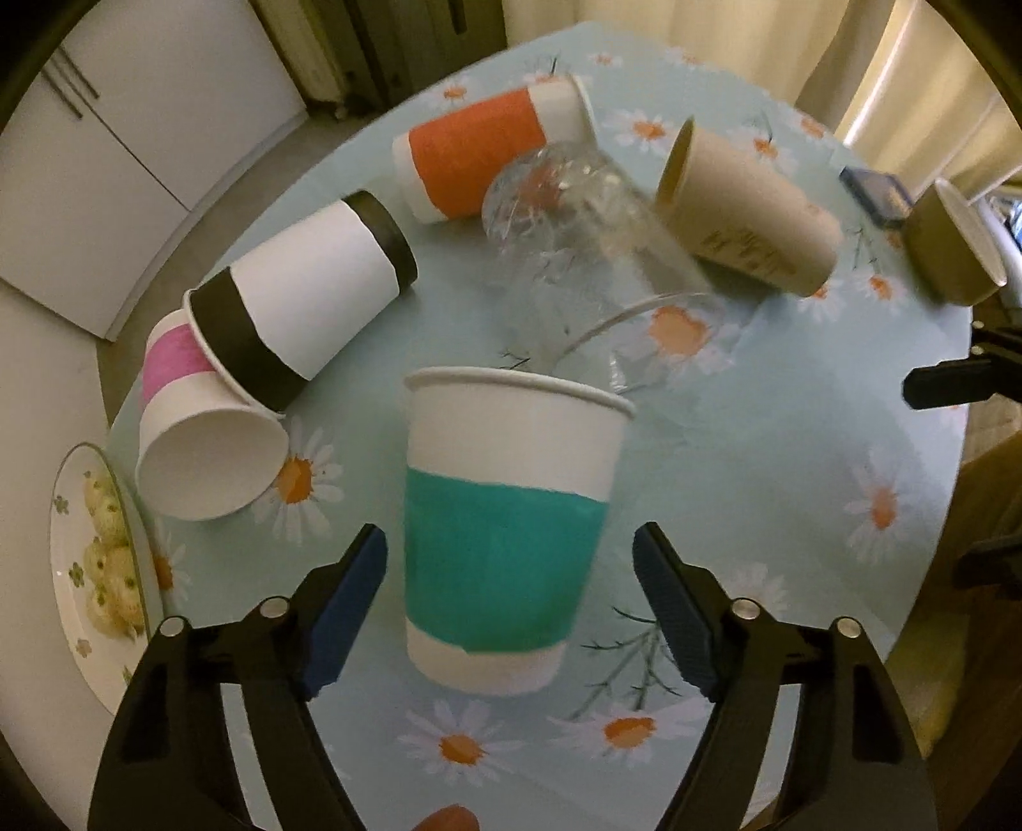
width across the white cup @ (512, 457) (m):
0.055
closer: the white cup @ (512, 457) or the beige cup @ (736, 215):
white cup
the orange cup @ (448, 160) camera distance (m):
0.143
